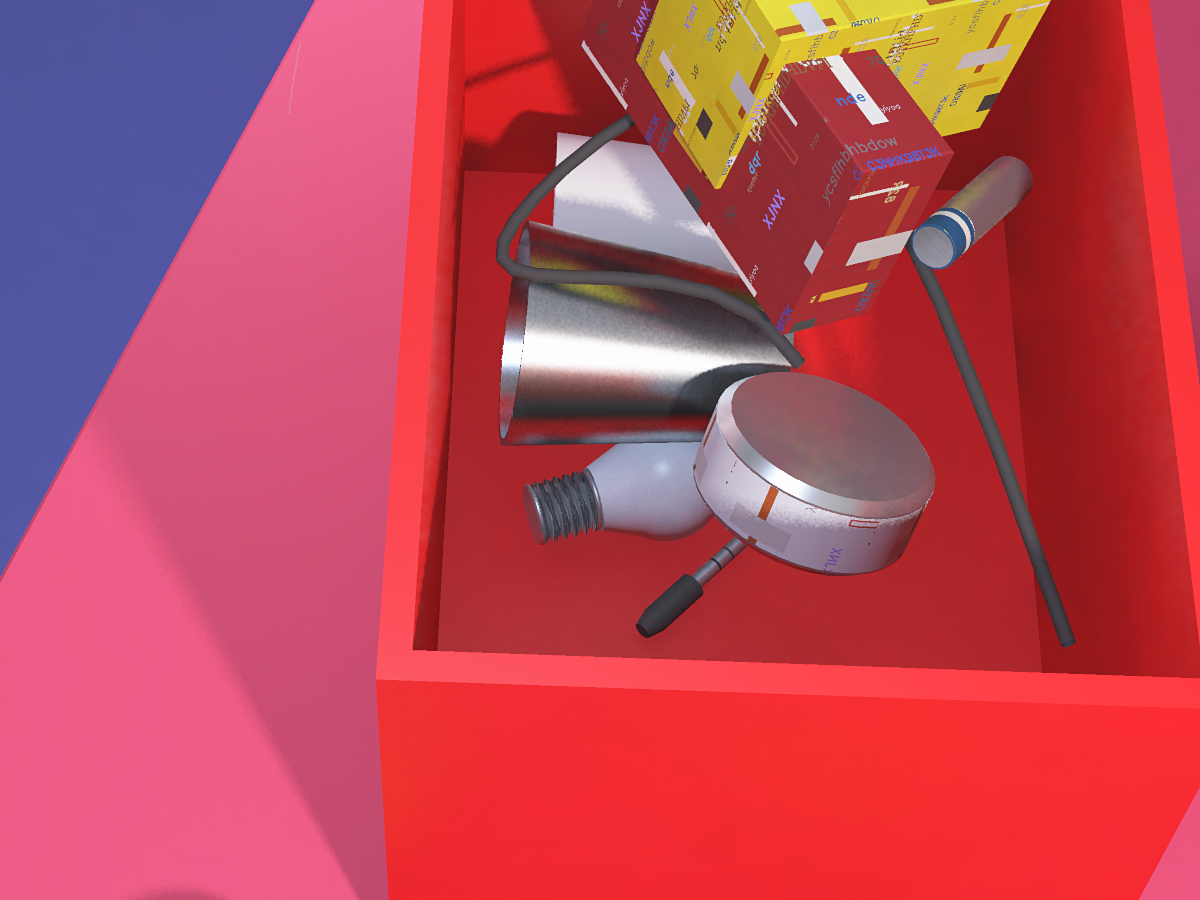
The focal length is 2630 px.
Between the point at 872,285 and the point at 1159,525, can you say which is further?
the point at 872,285

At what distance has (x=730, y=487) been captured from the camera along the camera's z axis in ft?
3.091

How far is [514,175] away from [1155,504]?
39.9 cm

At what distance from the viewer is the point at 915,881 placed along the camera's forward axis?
90.1 cm

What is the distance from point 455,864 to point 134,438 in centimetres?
28.0

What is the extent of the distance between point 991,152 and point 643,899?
40.1 cm

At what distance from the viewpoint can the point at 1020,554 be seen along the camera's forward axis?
1.071 m

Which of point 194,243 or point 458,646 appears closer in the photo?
point 458,646

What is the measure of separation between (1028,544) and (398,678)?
24.7cm

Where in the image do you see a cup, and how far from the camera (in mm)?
(619, 347), 981 mm

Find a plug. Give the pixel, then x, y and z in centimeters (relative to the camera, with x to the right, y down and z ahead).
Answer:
[685,592], at (3.4, 5.6, 104.2)

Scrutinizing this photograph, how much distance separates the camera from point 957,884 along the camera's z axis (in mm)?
902

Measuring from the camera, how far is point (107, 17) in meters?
2.194

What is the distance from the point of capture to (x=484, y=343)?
111.6 cm

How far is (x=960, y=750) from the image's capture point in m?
0.817

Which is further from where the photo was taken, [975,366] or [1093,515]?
[975,366]

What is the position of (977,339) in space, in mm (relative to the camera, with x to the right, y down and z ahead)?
(162, -47, 1129)

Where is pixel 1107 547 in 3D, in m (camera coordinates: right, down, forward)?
(0.180, 0.035, 0.934)

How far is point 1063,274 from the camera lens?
103.0cm
